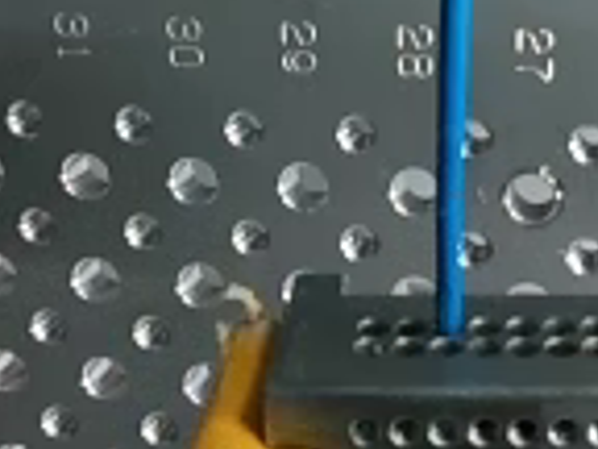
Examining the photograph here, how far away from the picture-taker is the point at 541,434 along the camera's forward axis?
11.5 cm

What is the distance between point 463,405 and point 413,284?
10.6 centimetres

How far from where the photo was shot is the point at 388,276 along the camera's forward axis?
223 mm

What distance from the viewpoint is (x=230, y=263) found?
0.23m

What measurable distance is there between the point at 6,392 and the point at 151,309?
37mm

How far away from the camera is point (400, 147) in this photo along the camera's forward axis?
0.701 ft

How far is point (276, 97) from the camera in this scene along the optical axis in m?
0.22

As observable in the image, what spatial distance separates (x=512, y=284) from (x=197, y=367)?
6.3cm

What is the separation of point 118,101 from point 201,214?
0.02 metres

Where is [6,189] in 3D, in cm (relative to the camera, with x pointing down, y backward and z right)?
(-0.7, -23.8, -5.3)

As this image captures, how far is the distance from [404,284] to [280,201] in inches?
1.04

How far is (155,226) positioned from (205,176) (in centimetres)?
1.5

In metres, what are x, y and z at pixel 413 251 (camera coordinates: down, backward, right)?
(0.005, -0.220, 0.020)

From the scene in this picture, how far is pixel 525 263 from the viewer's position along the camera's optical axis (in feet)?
0.70

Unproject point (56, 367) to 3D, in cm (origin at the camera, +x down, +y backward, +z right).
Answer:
(2.7, -24.8, -4.6)

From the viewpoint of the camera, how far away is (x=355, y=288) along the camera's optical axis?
226 millimetres

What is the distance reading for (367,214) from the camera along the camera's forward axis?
22.0 centimetres

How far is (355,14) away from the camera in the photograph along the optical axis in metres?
0.21
